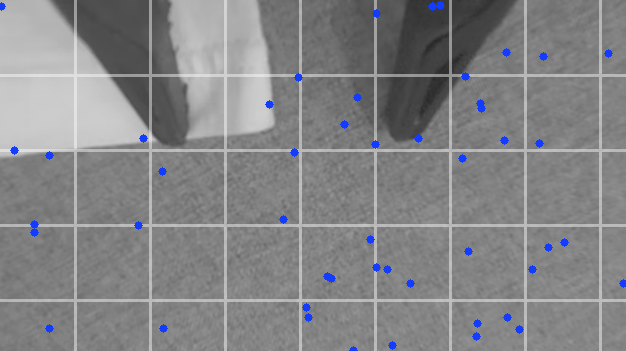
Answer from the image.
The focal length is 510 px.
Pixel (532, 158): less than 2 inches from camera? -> no
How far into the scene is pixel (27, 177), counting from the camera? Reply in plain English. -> That's 3.9 inches.
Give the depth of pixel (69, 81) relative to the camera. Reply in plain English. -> The camera is 3.7 inches from pixel (69, 81).
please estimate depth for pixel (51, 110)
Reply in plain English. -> Approximately 3.8 inches.
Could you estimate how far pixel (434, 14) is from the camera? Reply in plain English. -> 3.1 inches or so.
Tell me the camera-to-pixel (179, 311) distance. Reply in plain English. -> Looks like 4.4 inches.
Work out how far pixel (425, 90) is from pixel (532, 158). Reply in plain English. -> ~1.3 inches
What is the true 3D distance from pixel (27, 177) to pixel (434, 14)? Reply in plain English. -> Somewhere around 3.3 inches.
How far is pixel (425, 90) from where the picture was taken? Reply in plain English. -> About 3.5 inches.
